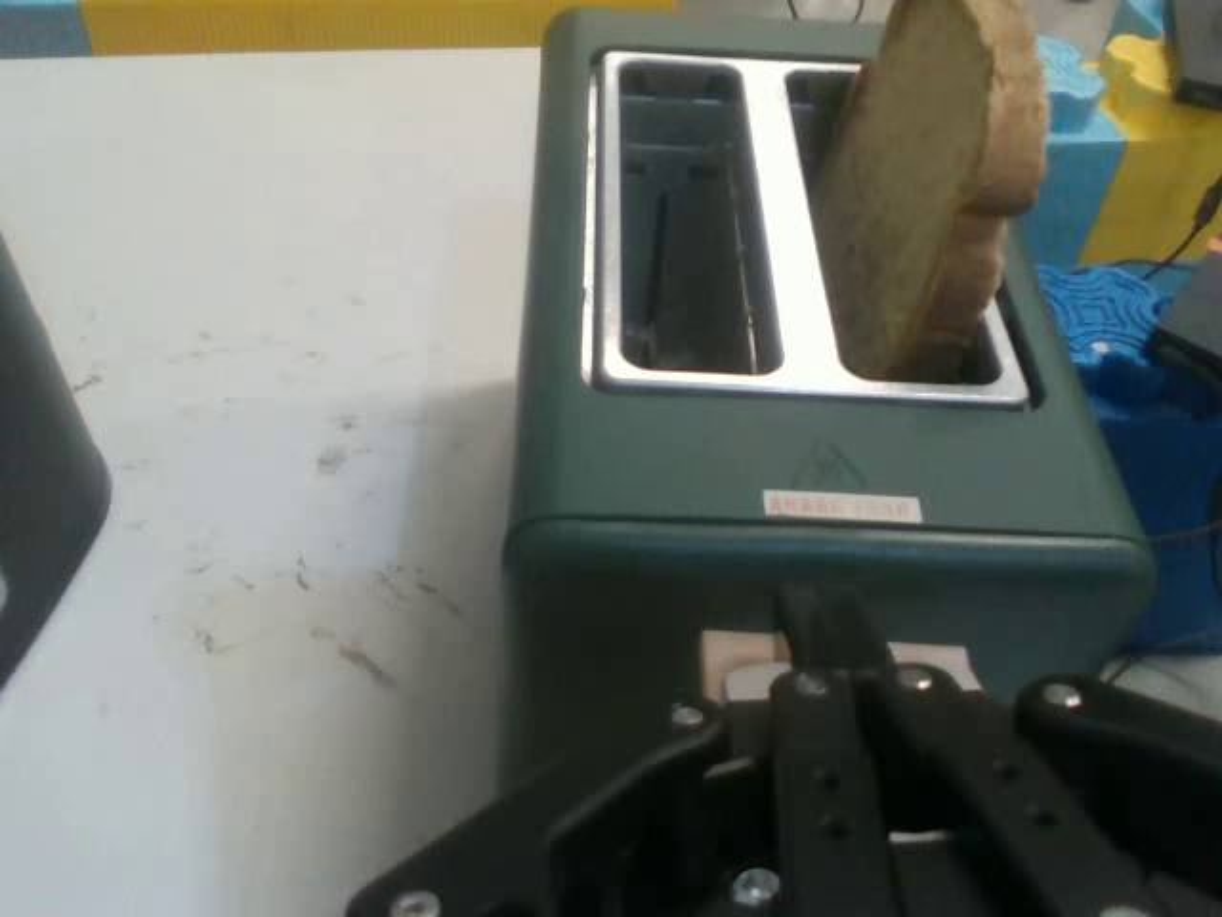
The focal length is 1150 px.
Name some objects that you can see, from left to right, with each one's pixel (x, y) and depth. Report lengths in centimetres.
black plastic object: [54, 480]; 36.8 cm
green toaster: [695, 442]; 22.8 cm
bread slice: [938, 142]; 26.4 cm
blue plastic block: [1085, 148]; 111.3 cm
blue plastic block: [1167, 453]; 86.0 cm
yellow plastic block: [1173, 153]; 113.5 cm

